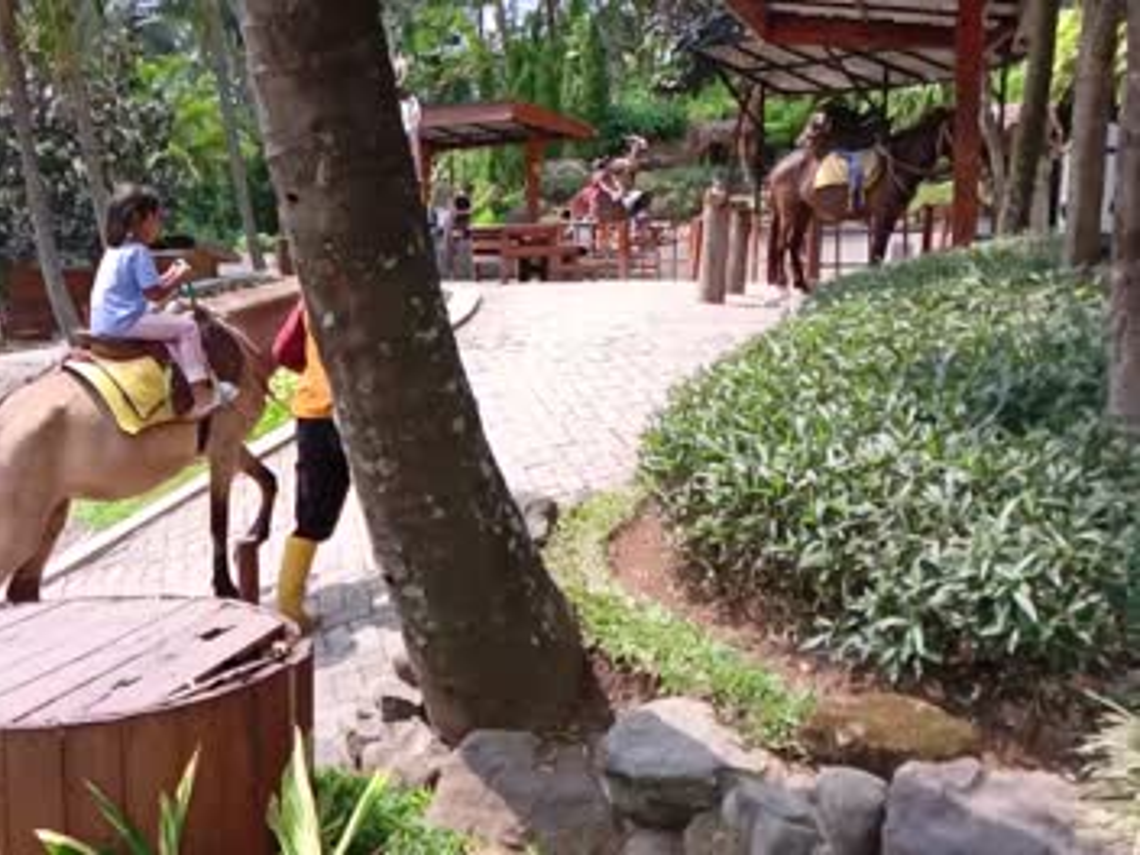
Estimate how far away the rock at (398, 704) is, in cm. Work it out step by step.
Edges: (373, 702), (422, 702)
True span ~ 16.0 cm
Span in pixels = 422 - 373 = 49 px
Focal length ~ 1480 px
Distance = focal length * true span / span in pixels = 1480 * 16.0 / 49 = 483.3 cm
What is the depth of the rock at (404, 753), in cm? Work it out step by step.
Edges: (359, 753), (450, 753)
True span ~ 27.3 cm
Span in pixels = 450 - 359 = 91 px
Distance = focal length * true span / span in pixels = 1480 * 27.3 / 91 = 444.0 cm
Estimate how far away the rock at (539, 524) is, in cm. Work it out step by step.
Edges: (539, 495), (539, 547)
True span ~ 22.6 cm
Span in pixels = 547 - 495 = 52 px
Distance = focal length * true span / span in pixels = 1480 * 22.6 / 52 = 643.2 cm
